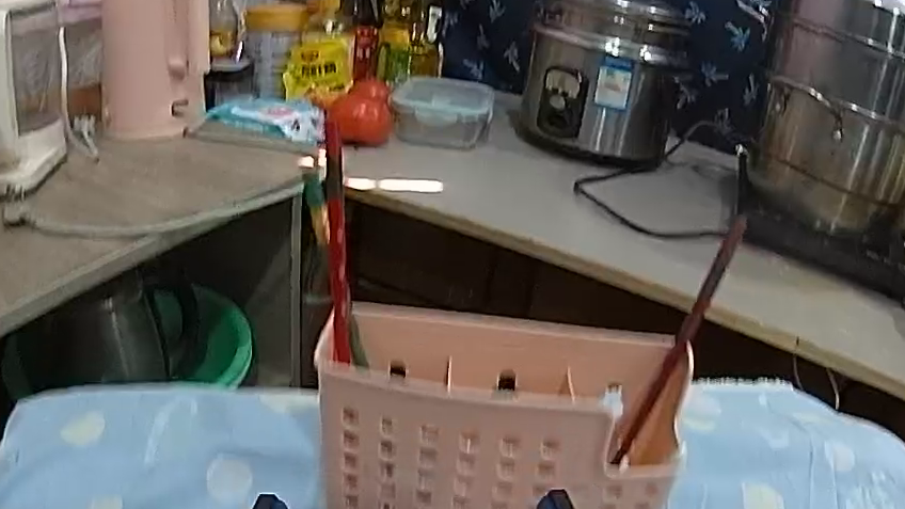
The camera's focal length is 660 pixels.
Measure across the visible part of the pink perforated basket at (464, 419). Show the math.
Real size: about 17.8 cm
Edge pixels: (322, 441), (673, 479)
Apparent size = sqrt((673 - 322)^2 + (479 - 441)^2) = 353 px
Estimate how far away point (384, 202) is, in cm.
77.8
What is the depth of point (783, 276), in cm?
70.5
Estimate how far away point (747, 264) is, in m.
0.724
